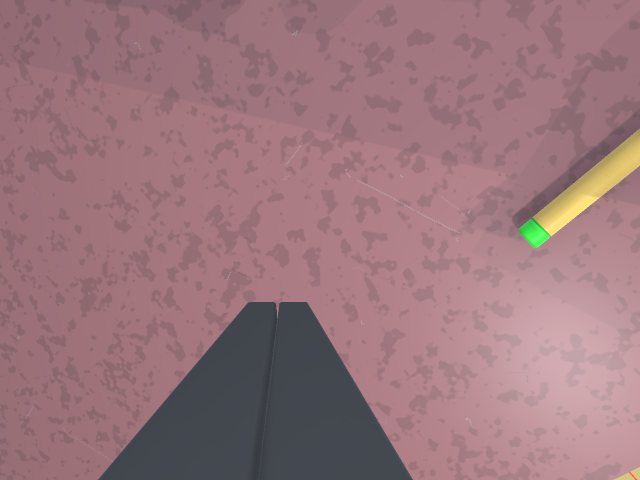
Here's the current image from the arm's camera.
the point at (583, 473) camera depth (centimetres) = 26.8
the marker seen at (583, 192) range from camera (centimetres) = 22.3
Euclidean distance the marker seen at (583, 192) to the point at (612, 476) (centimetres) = 17.0
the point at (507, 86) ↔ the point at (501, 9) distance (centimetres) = 3.6
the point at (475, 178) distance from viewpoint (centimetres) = 24.5
